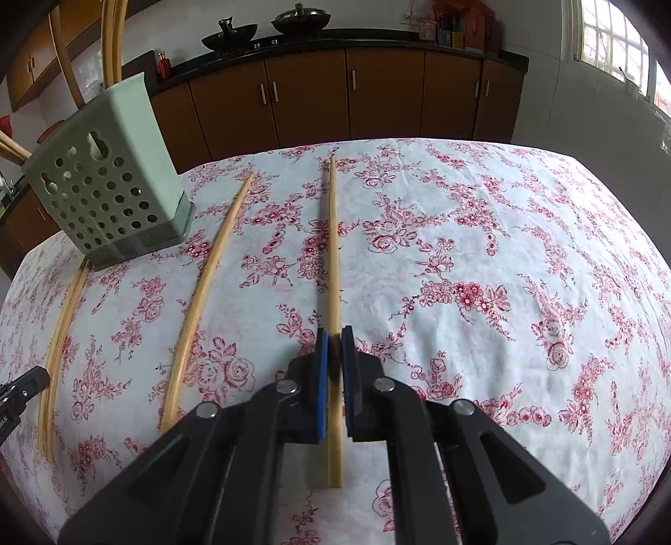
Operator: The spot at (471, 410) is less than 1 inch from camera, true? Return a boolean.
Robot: false
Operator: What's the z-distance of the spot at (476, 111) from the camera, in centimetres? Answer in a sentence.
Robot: Measured from the camera, the spot at (476, 111) is 115.4 centimetres away.
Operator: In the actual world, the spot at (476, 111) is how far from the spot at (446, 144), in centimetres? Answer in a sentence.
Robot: The spot at (476, 111) and the spot at (446, 144) are 138.6 centimetres apart.
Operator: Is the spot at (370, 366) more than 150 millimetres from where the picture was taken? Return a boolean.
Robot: false
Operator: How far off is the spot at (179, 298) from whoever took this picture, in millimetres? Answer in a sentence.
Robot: The camera is separated from the spot at (179, 298) by 153 millimetres.
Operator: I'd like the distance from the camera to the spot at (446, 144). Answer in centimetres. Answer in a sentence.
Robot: Seen from the camera, the spot at (446, 144) lies at a depth of 28.5 centimetres.
